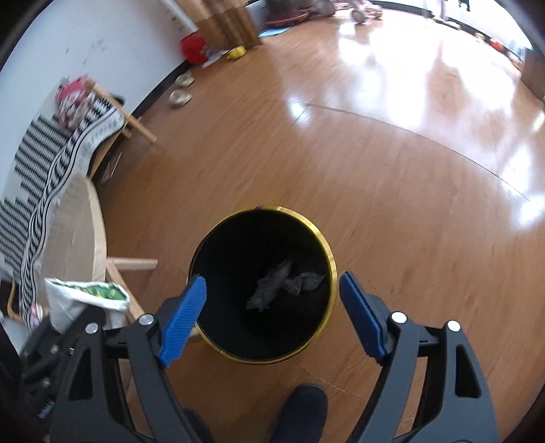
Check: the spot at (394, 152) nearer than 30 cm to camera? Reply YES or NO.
NO
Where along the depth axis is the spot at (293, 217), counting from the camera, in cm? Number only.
30.6
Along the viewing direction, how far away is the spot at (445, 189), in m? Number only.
0.457
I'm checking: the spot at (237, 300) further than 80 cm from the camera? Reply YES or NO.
NO
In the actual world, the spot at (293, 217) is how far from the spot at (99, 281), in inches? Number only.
10.7
